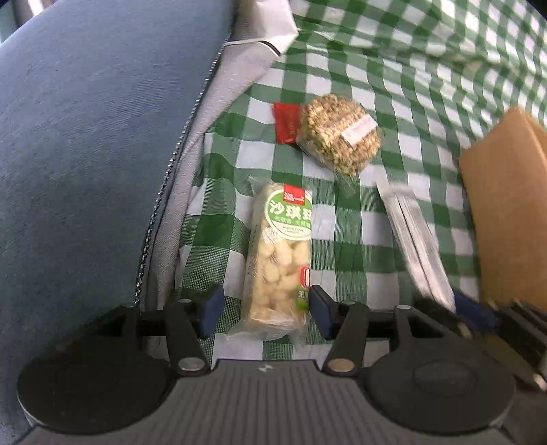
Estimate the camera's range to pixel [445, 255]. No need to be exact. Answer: Estimated at 218 mm.
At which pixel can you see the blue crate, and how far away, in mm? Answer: I'd need a view that shows the blue crate, and this one doesn't.
